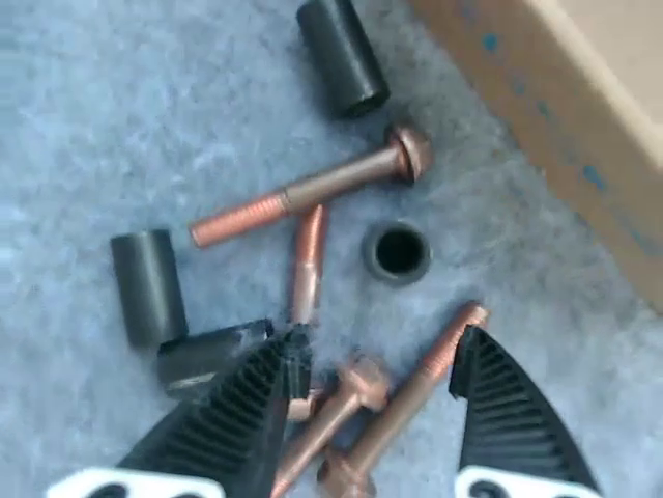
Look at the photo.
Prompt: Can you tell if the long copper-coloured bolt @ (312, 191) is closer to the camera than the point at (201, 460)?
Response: Nope.

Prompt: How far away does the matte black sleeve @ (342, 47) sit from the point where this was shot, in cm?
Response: 13.6 cm.

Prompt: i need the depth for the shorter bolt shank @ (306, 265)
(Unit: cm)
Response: 14.3 cm.

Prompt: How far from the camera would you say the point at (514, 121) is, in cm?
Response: 14.5 cm.

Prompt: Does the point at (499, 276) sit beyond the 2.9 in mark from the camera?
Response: Yep.

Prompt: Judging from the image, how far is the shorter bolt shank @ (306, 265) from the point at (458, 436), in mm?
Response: 74 mm.

